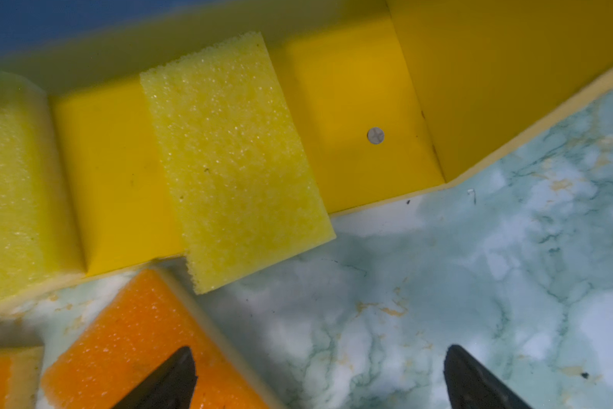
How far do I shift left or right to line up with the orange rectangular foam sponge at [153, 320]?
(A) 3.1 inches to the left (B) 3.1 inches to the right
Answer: (A) 3.1 inches to the left
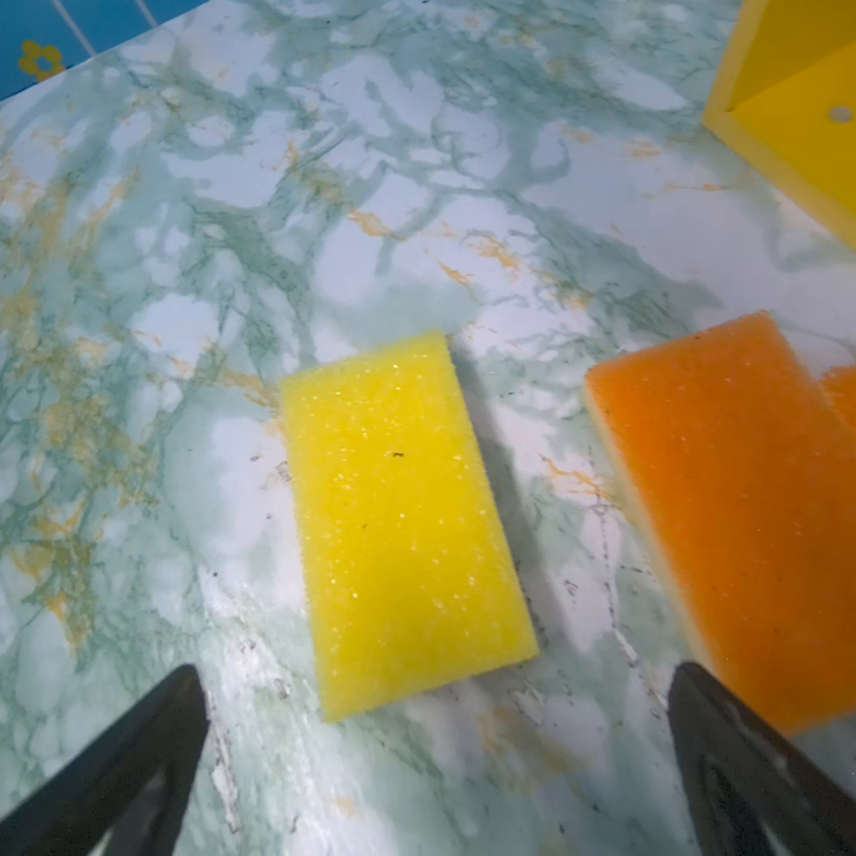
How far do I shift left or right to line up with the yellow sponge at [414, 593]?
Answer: 0.1 inches to the left
